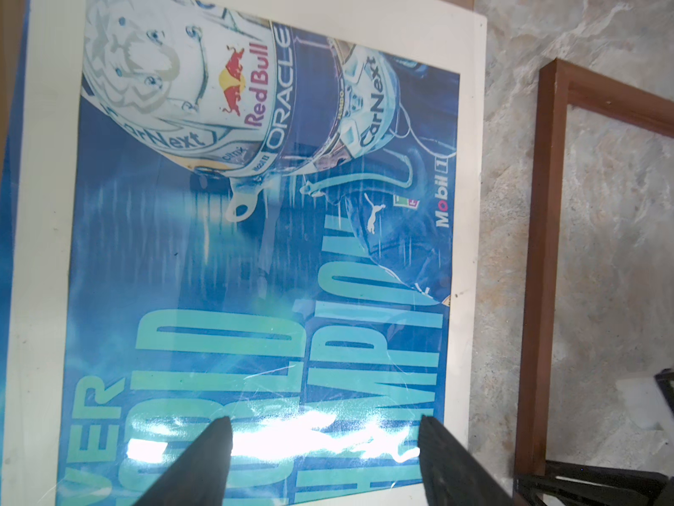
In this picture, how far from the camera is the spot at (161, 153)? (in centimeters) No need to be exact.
~17 cm

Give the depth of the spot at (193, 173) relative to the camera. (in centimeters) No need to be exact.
~17 cm

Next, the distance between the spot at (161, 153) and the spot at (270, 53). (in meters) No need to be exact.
~0.09 m

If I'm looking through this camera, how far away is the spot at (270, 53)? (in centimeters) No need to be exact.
~19 cm

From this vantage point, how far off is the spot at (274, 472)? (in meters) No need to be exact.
~0.18 m

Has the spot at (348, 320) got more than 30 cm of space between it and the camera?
nope

